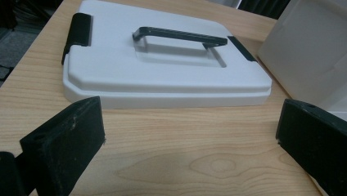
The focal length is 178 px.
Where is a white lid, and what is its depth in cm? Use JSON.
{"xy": [163, 77], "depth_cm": 17.2}
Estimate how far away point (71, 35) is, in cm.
18.0
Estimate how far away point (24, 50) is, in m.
1.04
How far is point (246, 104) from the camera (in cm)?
21.8
